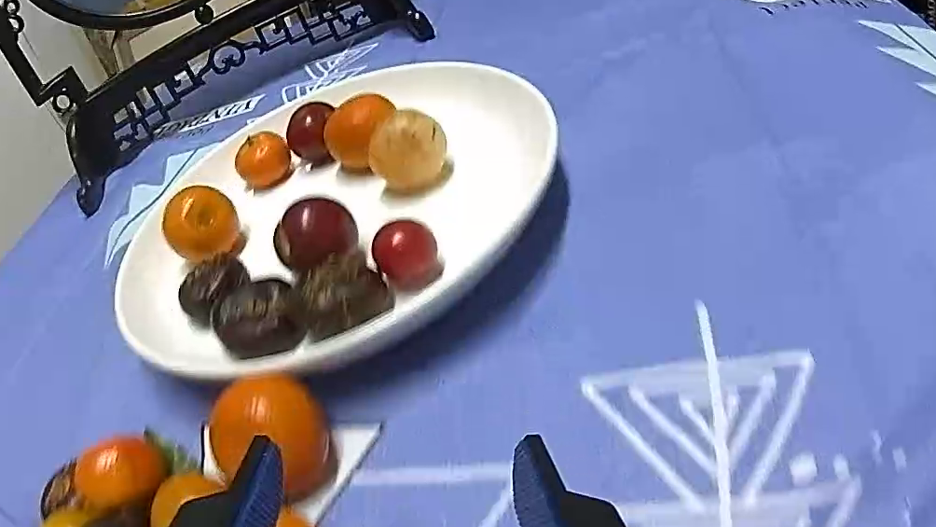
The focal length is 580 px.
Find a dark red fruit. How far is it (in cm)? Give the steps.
Pixel: (404, 252)
Endpoints: (377, 268), (435, 239)
Apparent span = sqrt((435 - 377)^2 + (268 - 239)^2) = 65 px
Physical span ≈ 2.7 cm
Distance from the camera = focal length * physical span / apparent span = 580 * 2.7 / 65 = 24.1 cm
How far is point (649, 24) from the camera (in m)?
0.376
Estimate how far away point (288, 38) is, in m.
0.549
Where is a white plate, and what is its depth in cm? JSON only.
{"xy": [497, 121], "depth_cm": 31.1}
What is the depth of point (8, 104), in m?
1.186
